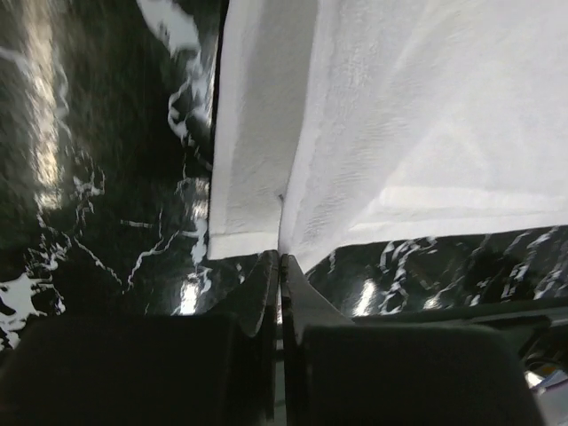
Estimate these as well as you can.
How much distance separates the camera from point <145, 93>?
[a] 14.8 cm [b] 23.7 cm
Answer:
a
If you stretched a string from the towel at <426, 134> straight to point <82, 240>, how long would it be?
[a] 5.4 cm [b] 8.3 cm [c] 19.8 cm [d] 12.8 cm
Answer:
c
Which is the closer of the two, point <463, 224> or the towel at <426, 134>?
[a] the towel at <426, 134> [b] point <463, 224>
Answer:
a
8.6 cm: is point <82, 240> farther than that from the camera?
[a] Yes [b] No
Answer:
a
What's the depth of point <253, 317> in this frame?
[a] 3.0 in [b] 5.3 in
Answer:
a
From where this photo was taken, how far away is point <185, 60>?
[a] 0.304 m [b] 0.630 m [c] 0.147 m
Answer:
c
